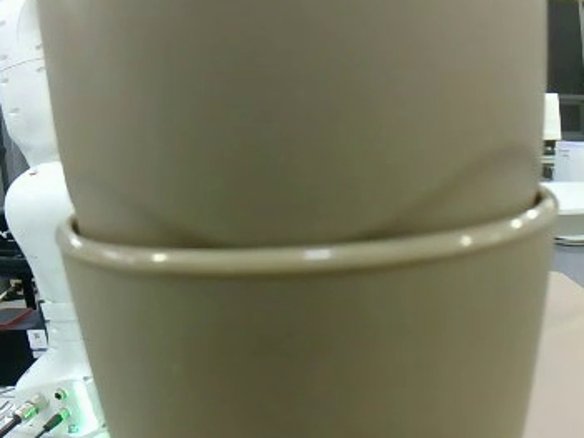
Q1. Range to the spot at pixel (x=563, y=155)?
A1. 465.5cm.

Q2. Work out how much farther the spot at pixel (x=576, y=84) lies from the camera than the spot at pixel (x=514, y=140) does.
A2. 541.5cm.

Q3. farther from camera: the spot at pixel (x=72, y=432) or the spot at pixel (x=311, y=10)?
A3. The spot at pixel (x=72, y=432).

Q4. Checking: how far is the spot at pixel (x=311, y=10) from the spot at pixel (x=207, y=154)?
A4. 1.8cm.

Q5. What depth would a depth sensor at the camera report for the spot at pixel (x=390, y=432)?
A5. 6.8cm.

